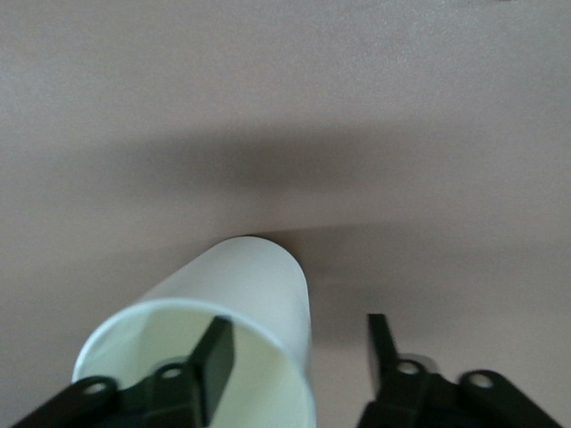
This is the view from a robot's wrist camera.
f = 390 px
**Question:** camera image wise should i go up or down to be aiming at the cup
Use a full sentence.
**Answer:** Aiming the end effector at the cup requires, in the camera image, a move up.

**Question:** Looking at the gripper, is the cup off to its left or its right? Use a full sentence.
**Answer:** Aligning the TCP with the cup requires a shift to the left.

